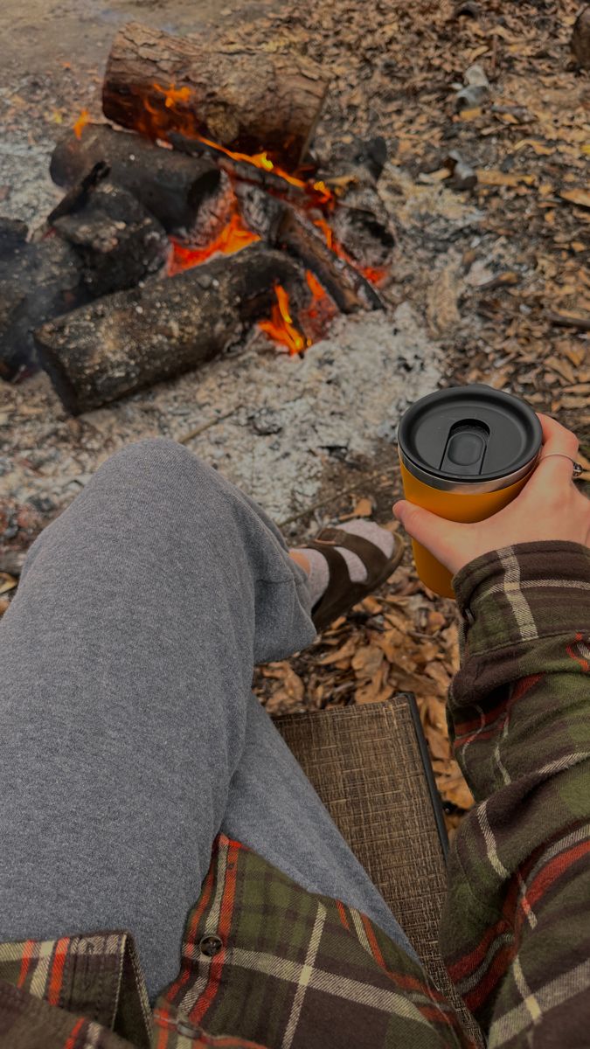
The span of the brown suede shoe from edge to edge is 4 inches.
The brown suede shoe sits 44 inches from the camera.
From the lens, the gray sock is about 45 inches away.
